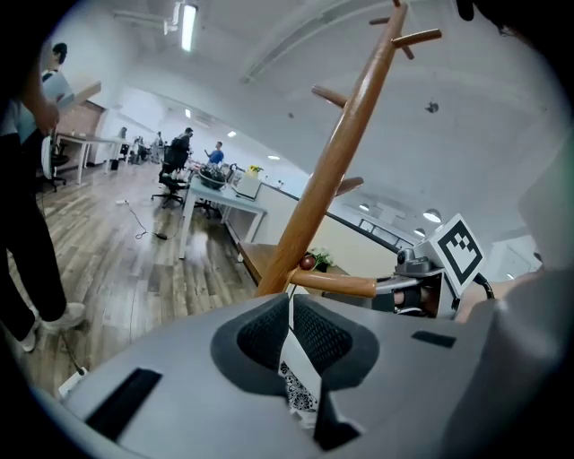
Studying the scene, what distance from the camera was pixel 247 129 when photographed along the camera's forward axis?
128.70 inches

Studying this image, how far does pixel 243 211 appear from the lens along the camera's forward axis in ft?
6.368

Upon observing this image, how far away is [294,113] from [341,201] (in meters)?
5.219

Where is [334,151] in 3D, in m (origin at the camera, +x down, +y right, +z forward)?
(-0.076, 0.044, 0.118)

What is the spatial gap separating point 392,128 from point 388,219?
450.8cm

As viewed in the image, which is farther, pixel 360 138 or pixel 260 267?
pixel 260 267

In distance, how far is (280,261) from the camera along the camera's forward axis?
0.144 metres

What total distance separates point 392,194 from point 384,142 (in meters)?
2.957

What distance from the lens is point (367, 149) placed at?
3.408 metres

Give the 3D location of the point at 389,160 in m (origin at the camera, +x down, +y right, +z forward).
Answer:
(-2.029, 2.978, 3.203)

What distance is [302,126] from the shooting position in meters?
3.821

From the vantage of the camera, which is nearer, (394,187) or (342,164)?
(342,164)

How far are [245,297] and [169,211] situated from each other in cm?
188.9

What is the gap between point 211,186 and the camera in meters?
1.189

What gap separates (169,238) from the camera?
1.287 meters

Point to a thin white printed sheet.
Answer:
[296,371]

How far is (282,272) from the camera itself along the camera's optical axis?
0.484 ft
